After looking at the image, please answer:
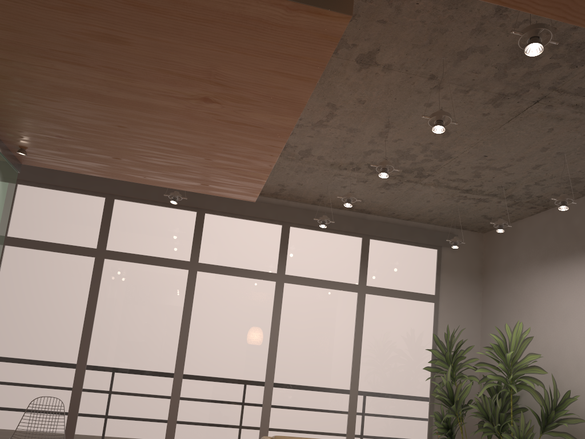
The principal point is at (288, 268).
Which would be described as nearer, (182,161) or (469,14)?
(469,14)

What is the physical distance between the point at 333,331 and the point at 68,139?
3894 mm

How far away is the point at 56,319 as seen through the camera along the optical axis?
5382mm

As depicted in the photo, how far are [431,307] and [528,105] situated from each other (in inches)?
129

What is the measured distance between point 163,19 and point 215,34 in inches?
7.1

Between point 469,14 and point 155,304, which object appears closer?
point 469,14

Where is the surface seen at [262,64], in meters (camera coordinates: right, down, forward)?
(-0.10, -0.78, 1.93)

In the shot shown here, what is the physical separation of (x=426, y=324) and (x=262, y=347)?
6.81ft

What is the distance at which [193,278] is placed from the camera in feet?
18.8

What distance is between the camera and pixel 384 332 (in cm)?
613

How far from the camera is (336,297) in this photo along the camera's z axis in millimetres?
6068

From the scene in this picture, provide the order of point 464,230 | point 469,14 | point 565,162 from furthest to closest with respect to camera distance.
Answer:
1. point 464,230
2. point 565,162
3. point 469,14

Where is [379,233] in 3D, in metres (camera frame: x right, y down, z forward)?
(1.13, -0.43, 6.27)

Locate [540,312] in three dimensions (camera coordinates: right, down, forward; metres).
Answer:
(2.68, 0.47, 5.38)

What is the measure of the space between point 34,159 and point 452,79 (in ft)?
9.04

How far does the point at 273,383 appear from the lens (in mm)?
5752

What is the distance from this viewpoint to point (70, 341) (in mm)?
5376

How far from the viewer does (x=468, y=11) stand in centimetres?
263

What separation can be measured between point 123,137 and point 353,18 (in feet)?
4.68

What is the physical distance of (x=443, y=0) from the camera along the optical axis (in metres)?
2.57

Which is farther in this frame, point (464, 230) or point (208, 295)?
point (464, 230)

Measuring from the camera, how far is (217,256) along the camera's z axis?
5.84m

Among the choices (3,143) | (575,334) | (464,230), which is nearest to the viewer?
(3,143)
